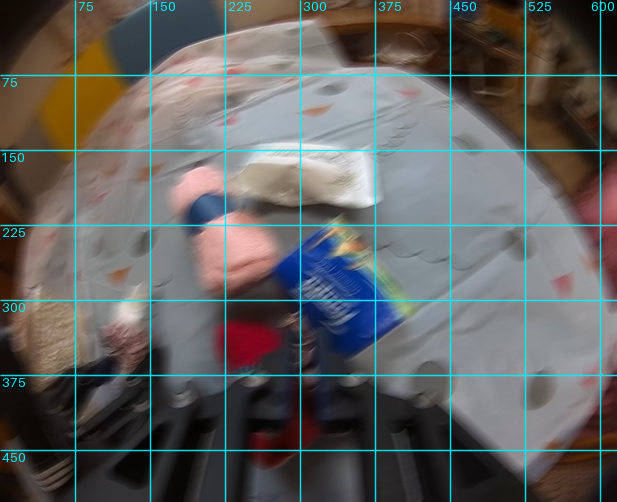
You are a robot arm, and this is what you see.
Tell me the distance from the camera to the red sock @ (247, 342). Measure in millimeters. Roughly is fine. ~137 mm
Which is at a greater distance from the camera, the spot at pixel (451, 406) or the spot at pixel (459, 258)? the spot at pixel (459, 258)
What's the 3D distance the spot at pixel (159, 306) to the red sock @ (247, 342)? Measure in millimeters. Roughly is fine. ~112 mm
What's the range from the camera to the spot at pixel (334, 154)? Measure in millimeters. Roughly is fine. ~167 mm
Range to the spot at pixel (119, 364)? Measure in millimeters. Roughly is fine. ~138 mm
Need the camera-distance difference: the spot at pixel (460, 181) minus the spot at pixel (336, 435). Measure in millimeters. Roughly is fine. ~45 mm
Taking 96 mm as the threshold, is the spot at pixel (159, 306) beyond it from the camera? yes
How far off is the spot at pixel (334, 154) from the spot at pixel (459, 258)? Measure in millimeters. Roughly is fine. ~123 mm
